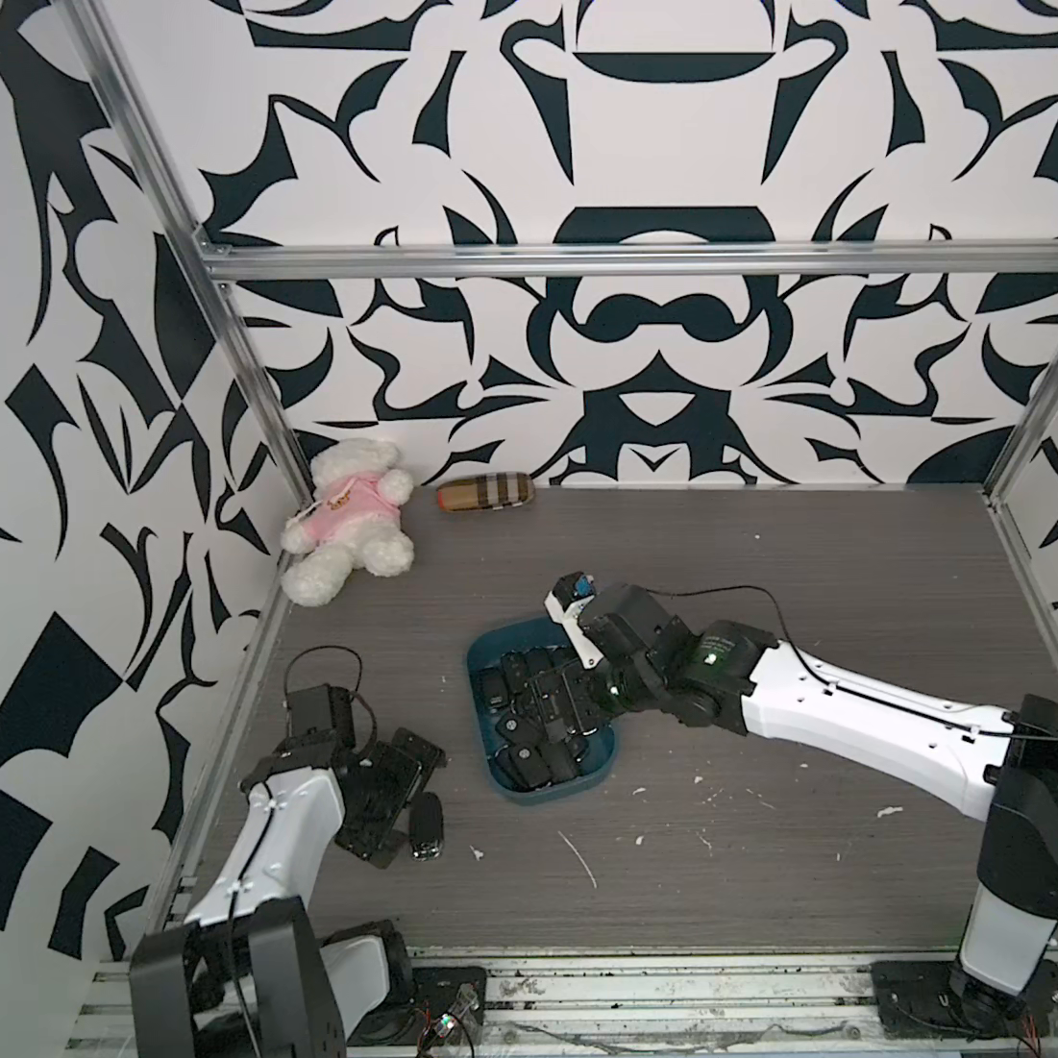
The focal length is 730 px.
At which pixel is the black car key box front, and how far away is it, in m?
(517, 766), 0.891 m
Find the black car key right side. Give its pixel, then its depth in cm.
(585, 716), 69.3 cm
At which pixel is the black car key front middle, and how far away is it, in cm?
(496, 689), 96.2 cm
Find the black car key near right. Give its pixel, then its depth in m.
(522, 742), 0.915 m
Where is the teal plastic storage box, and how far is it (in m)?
(492, 640), 0.967 m
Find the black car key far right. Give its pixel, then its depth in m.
(542, 707), 0.691 m
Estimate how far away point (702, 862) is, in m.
0.85
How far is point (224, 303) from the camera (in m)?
0.97
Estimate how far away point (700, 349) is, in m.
1.06
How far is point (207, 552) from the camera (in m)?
0.99
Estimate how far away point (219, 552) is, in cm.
100.4
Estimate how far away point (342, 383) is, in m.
1.10
